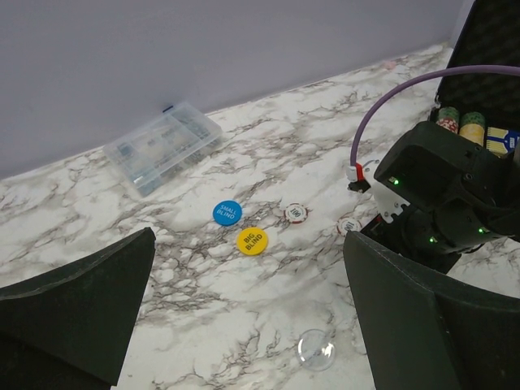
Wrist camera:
Query: For my lab report, what is the width of the blue disc at (226,211)?
A. 3.1 cm
B. 7.9 cm
C. 4.9 cm
Result: C.
Query: the depth at the blue disc at (226,211)?
A. 38.0 cm
B. 54.9 cm
Result: B.
Query: The black case at (488,41) is how far from the blue disc at (226,211)?
A. 18.7 cm
B. 36.9 cm
C. 51.9 cm
D. 26.2 cm
Result: C.
Query: distance camera the black case at (488,41)
A. 51.9 cm
B. 107.2 cm
Result: A.
